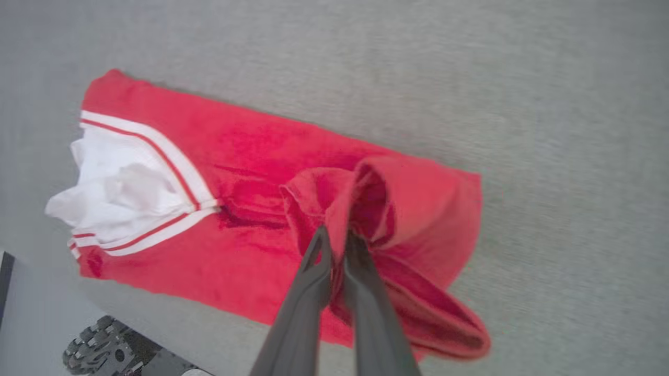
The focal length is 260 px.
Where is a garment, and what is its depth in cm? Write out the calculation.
Position in the image: (235, 246)
Edge pixels: (255, 320), (310, 125)
Span in pixels = √((310 − 255)² + (320 − 125)²) = 203 px
Real span ≈ 15.3 cm
Distance = focal length × real span ÷ span in pixels = 260 × 15.3 ÷ 203 = 19.6 cm
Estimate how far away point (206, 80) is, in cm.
21.1
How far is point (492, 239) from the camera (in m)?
0.165
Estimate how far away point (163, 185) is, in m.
0.198
